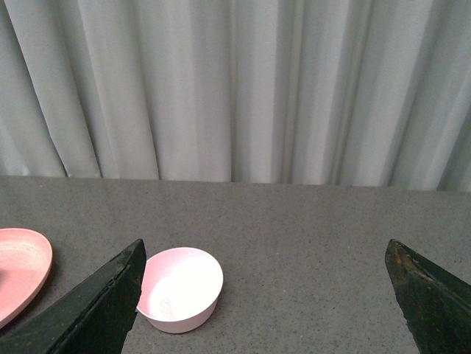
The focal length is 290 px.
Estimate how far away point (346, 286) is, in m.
0.441
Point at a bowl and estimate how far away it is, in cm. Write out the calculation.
Location: (180, 288)
Opposite edges: (170, 333), (191, 247)
Apparent size = √((191 − 170)² + (333 − 247)²) = 89 px
Physical size ≈ 12.3 cm
Depth = focal length × physical size / apparent size = 290 × 12.3 / 89 = 40.1 cm
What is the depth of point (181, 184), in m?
0.704
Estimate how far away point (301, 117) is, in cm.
66.6
